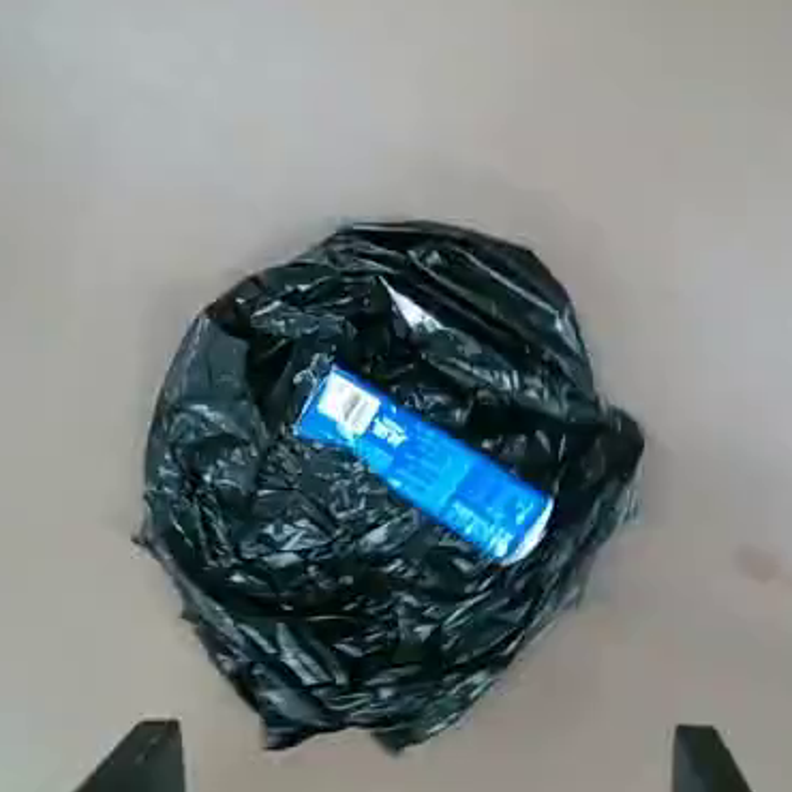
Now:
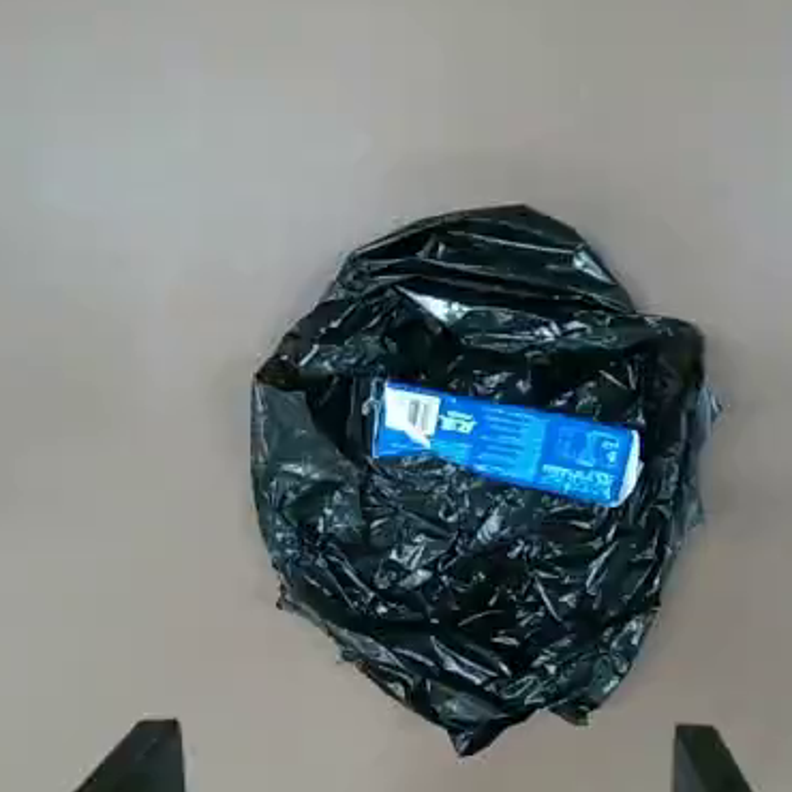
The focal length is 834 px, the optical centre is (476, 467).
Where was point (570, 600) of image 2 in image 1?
[424, 632]
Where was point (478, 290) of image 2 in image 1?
[456, 312]
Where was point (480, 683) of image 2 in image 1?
[309, 685]
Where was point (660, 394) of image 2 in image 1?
[582, 473]
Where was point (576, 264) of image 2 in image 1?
[557, 326]
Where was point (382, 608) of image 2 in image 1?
[238, 578]
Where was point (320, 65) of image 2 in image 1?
[385, 28]
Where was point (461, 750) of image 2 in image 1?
[269, 743]
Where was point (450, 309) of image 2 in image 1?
[423, 320]
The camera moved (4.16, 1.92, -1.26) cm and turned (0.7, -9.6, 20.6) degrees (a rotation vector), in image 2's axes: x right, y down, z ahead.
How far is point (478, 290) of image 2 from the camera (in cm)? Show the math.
Match in image 1: (456, 312)
Lens distortion: small
With the camera's turn undone = (456, 312) rotated by (-0.7, 9.6, -20.6) degrees = (541, 314)
Disparity in x = 541 - 478 = 63 px
Pixels from centre = 541 - 476 = 65 px
Depth = (focal length * move right - pixels from centre * move ahead) / disparity = (834 * 4.16 - 65 * (-1.26)) / 63 = (3469.44 - (-81.9)) / 63 = 3551.34 / 63 = 56.4 cm
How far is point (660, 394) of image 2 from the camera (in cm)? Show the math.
Match in image 1: (582, 473)
Lens distortion: small
With the camera's turn undone = (582, 473) rotated by (-0.7, 9.6, -20.6) degrees = (722, 419)
Disparity in x = 722 - 660 = 62 px
Pixels from centre = 722 - 476 = 246 px
Depth = (focal length * move right - pixels from centre * move ahead) / disparity = (834 * 4.16 - 246 * (-1.26)) / 62 = (3469.44 - (-309.96)) / 62 = 3779.4 / 62 = 61.0 cm
